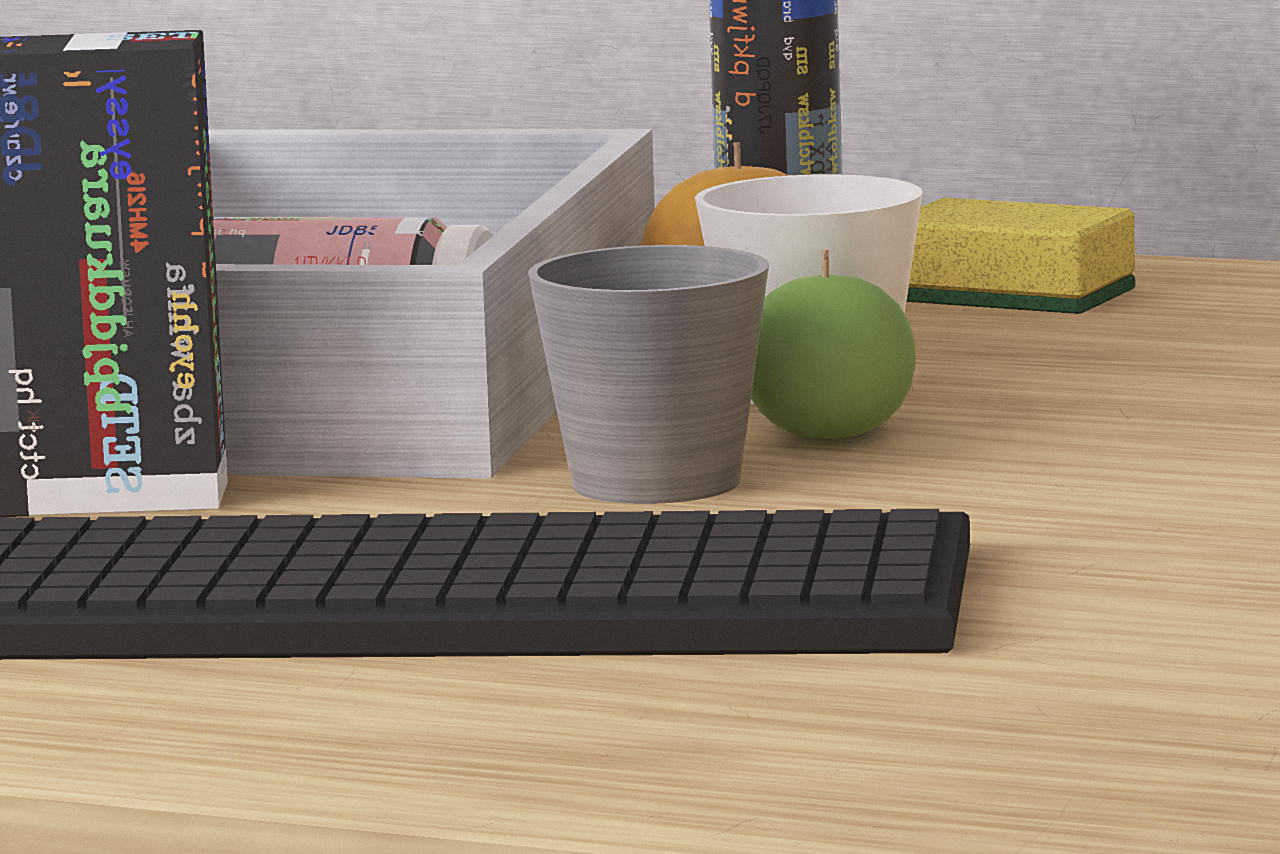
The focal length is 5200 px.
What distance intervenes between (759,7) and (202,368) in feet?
1.31

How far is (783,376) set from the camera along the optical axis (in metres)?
1.87

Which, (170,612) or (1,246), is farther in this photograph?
(1,246)

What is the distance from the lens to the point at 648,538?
1700 mm

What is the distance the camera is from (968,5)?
249.8 centimetres

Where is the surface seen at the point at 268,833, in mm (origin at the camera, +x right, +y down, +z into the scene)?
(-104, 114, 1461)

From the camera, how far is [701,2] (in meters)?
2.55

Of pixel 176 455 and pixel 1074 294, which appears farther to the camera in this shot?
pixel 1074 294

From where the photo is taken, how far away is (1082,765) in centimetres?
147.9

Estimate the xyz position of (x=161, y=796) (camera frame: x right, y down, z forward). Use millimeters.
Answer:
(-136, 105, 1481)

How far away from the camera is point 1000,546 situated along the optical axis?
1.73 m

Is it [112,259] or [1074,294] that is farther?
[1074,294]

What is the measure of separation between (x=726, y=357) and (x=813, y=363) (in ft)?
0.24

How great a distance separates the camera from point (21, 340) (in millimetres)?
1806

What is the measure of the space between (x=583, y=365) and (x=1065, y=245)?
358 millimetres

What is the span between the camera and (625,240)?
2073 mm

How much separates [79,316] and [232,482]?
3.72 inches
